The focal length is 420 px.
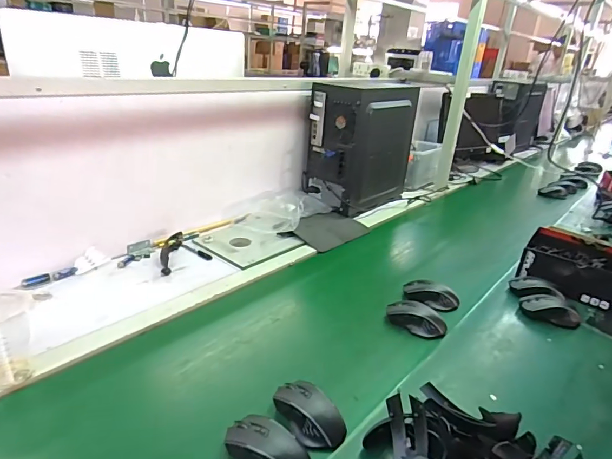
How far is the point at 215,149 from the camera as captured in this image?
3.592ft

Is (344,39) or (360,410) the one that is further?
(344,39)

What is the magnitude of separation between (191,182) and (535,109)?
2.20 m

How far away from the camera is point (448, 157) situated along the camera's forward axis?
158.8 cm

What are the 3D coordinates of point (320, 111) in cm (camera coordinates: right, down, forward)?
(4.2, -35.4, 125.7)

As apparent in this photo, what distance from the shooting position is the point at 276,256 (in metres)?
1.03

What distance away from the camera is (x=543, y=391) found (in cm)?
68.4

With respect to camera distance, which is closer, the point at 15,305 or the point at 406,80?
the point at 15,305

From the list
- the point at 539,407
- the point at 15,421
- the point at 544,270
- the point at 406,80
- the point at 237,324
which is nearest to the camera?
the point at 15,421

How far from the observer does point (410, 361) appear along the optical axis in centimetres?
74.3

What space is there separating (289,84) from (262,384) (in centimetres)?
86.9

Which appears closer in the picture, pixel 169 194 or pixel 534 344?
pixel 534 344

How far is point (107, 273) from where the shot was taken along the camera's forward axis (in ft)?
3.07

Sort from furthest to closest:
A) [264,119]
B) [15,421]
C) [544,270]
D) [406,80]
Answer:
1. [406,80]
2. [264,119]
3. [544,270]
4. [15,421]

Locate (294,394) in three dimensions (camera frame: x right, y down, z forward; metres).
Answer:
(-0.016, 0.236, 0.596)

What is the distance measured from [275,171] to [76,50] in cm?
59.7

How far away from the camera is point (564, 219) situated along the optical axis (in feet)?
4.83

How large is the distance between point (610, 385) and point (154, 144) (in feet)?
3.32

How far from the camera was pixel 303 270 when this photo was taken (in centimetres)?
98.2

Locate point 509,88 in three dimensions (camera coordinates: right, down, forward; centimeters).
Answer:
(111.3, -77.1, 228.5)

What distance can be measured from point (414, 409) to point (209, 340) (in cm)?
37.9

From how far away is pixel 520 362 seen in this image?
74.8cm

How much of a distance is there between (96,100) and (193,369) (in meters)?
0.57
